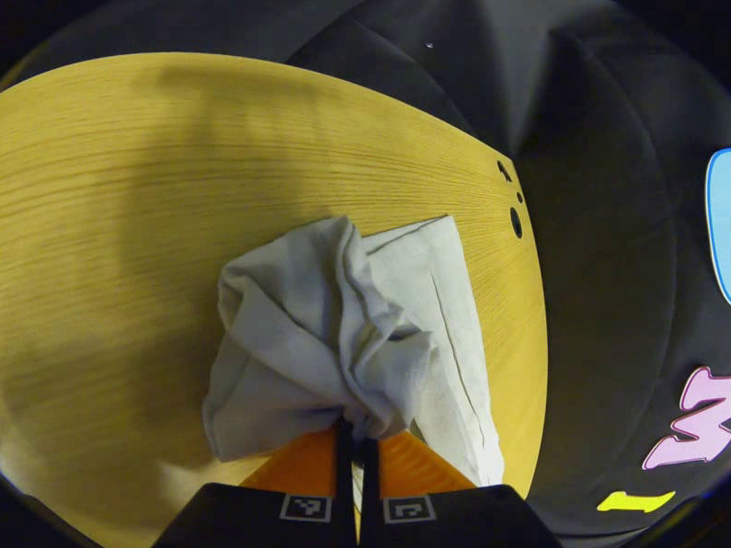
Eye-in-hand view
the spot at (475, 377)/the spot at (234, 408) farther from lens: the spot at (475, 377)
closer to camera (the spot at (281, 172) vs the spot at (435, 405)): the spot at (281, 172)
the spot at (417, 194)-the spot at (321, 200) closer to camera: the spot at (321, 200)
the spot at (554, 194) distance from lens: 416 millimetres
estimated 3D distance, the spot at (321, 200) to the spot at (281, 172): 25 millimetres
